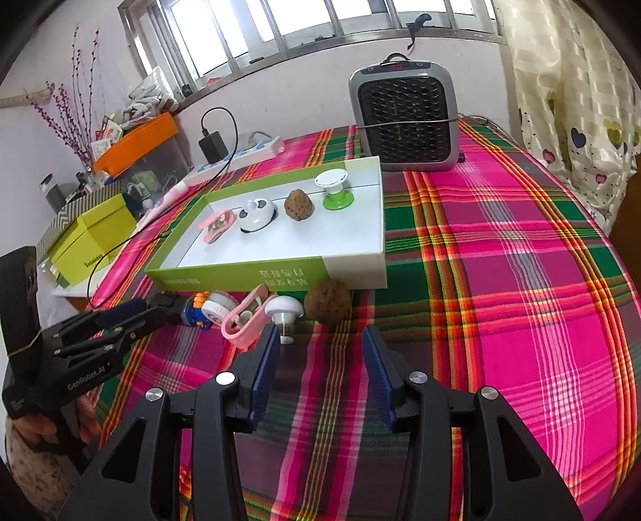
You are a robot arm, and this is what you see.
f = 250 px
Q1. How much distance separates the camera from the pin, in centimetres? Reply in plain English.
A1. Looks like 15.2 centimetres.

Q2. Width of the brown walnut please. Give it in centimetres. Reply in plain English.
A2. About 2.9 centimetres across.

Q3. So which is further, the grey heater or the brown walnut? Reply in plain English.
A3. Looks like the grey heater.

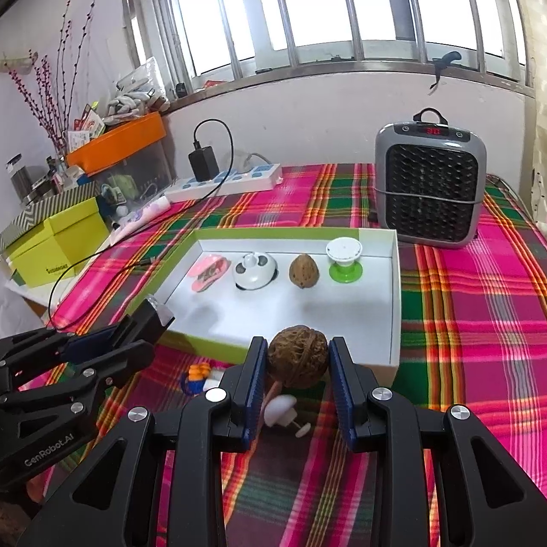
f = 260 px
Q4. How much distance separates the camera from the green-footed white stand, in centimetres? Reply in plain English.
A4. Looks like 22.6 centimetres.

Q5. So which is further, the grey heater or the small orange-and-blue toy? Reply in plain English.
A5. Looks like the grey heater.

